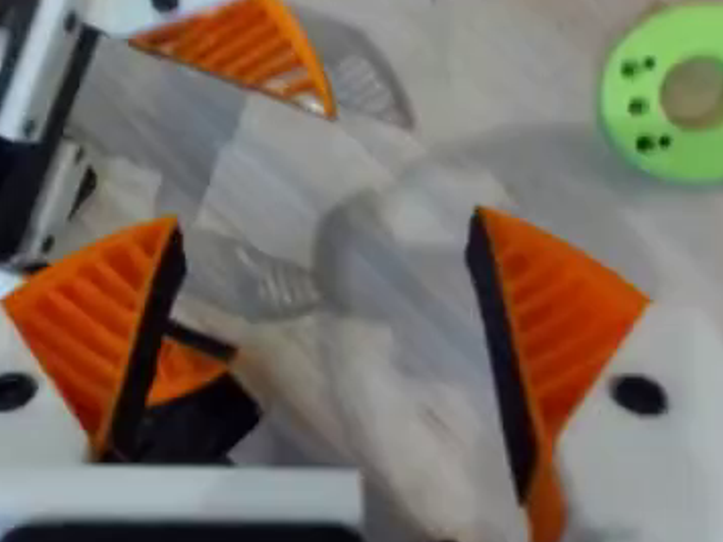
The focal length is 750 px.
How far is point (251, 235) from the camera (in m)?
0.44
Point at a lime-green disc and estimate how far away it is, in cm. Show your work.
Position in the image: (713, 33)
Opposite edges: (700, 5), (700, 182)
Apparent size = 182 − 5 = 177 px
Physical size ≈ 8.6 cm
Depth = focal length × physical size / apparent size = 750 × 8.6 / 177 = 36.4 cm
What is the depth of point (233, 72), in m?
0.26
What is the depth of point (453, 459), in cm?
42.9
